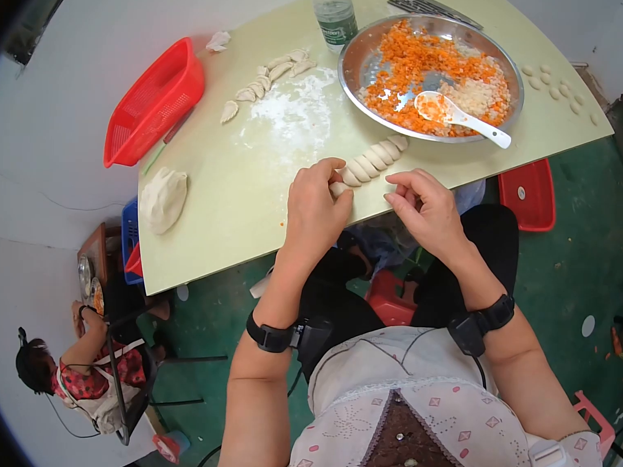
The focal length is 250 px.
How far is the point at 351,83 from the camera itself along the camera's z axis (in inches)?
12.25

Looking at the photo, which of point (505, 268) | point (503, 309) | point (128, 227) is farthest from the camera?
point (128, 227)

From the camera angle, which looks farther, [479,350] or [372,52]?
[372,52]

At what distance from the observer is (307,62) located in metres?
0.363

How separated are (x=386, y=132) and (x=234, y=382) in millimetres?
388

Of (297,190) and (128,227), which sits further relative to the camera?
(128,227)

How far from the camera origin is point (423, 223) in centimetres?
25.3

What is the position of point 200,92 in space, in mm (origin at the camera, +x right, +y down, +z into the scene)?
(-246, -296, 437)

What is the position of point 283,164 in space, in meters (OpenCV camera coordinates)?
(-0.042, -0.100, 0.354)

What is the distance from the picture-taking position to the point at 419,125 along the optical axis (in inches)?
10.83

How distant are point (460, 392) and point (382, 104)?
374 mm

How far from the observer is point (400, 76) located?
30.7 cm

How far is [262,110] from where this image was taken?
38.1cm

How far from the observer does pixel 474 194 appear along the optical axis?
30.93 inches

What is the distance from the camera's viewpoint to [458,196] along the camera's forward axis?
2.443 ft

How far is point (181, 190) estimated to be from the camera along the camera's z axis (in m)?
0.395

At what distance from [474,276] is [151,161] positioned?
2.065ft

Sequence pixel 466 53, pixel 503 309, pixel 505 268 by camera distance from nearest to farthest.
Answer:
pixel 503 309 < pixel 466 53 < pixel 505 268

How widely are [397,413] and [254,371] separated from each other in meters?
0.178

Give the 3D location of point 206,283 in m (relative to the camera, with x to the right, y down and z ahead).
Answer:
(-0.554, 0.258, 1.220)

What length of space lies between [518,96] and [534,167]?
0.926m

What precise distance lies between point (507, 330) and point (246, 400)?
336mm
